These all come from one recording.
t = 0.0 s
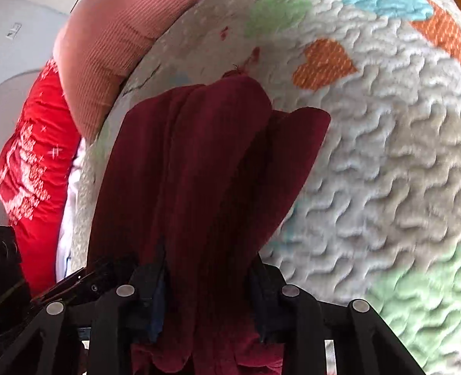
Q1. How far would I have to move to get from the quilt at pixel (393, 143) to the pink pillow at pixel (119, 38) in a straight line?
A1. Just about 440mm.

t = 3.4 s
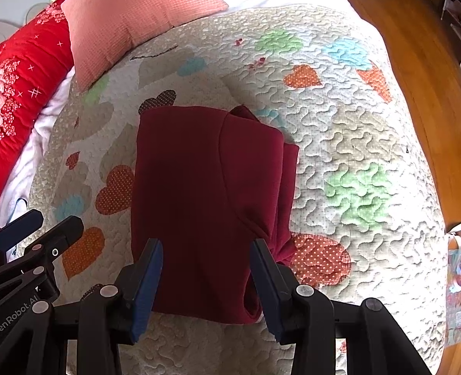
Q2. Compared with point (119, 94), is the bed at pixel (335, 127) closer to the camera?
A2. Yes.

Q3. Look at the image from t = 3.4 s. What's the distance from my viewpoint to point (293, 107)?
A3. Somewhere near 336mm.

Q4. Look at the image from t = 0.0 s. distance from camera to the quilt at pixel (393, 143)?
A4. It's 137mm away.

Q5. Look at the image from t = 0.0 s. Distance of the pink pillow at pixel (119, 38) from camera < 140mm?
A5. No.

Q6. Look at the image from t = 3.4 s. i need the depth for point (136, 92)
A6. About 409mm from the camera.

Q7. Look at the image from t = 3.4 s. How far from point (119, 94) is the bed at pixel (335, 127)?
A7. Approximately 411mm.

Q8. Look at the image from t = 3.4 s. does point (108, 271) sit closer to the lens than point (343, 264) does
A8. No.

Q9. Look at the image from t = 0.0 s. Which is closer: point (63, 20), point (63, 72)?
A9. point (63, 72)

